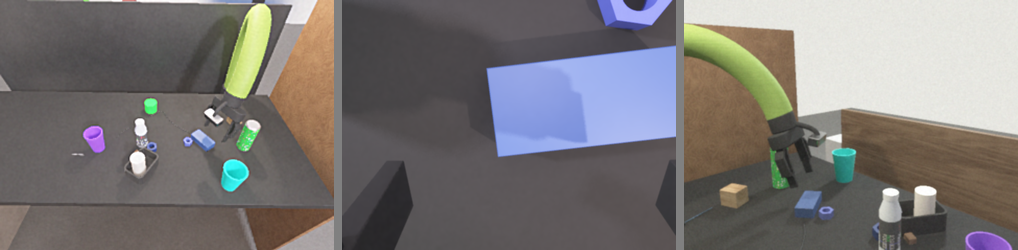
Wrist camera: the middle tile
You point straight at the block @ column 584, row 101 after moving 2.9 cm to the right and 1.5 cm up.
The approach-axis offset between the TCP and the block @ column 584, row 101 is 4.8 cm.
